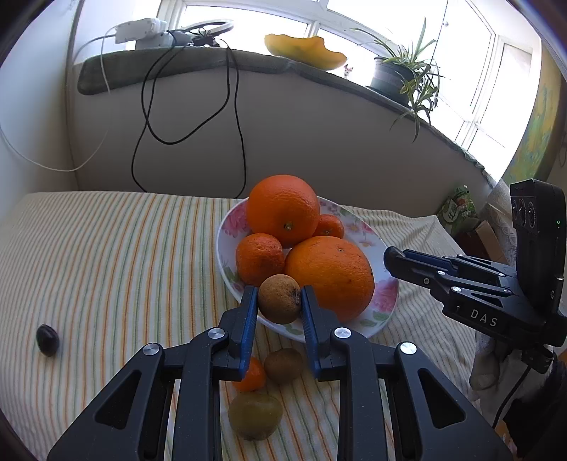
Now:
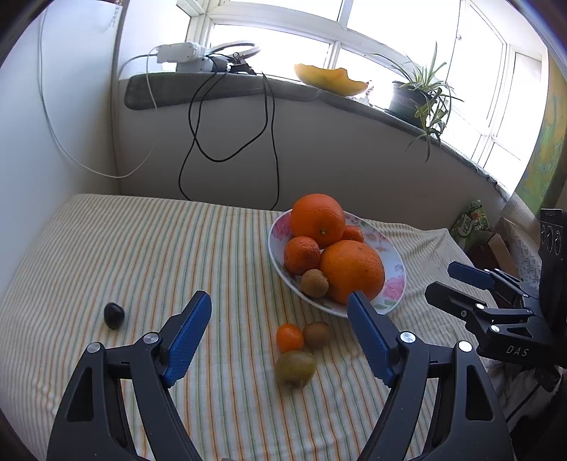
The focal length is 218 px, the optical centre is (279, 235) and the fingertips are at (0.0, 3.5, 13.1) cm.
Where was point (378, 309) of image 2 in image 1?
[366, 325]
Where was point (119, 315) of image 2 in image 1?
[50, 340]
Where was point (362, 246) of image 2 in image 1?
[343, 244]
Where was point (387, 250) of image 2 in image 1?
[373, 244]
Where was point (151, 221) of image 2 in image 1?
[91, 220]
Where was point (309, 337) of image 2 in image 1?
[273, 370]
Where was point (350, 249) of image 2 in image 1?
[326, 250]
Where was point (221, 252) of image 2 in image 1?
[163, 255]
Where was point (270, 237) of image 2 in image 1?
[219, 235]
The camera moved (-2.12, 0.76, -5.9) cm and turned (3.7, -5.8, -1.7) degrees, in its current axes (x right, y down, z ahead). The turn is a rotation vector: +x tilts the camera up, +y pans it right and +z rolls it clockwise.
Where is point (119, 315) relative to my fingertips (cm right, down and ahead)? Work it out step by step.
Same point in image 1: (50, 340)
Lens distortion: too large to triangulate
Depth ≈ 14.6 cm
Right of the camera ≈ -14.3 cm
Down from the camera ≈ 7.1 cm
Offset = (right, down, depth) - fingertips = (-14.3, 7.1, 14.6) - (0.0, 3.5, 13.1) = (-14.3, 3.6, 1.5) cm
Would the fingertips close on that exact spot? no
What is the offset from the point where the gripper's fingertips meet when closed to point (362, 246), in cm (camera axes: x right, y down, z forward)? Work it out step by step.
Same point in image 1: (343, 244)
Lens distortion: small
With the camera's turn undone = (343, 244) rotated by (-3.7, 5.8, 1.7) degrees = (368, 261)
Parallax in y = 261 - 246 = 15 px
Pixels from centre = 261 - 235 = 26 px
Depth = (focal length × move down - pixels from centre × move ahead) / parallax = (218 × 0.76 - 26 × (-5.9)) / 15 = (165.68 - (-153.4)) / 15 = 319.08 / 15 = 21.3 cm
Right of the camera ≈ 8.6 cm
Down from the camera ≈ 1.1 cm
Offset = (right, down, depth) - fingertips = (8.6, 1.1, 21.3) - (0.0, 3.5, 13.1) = (8.6, -2.4, 8.2) cm
Would the fingertips close on that exact spot? no
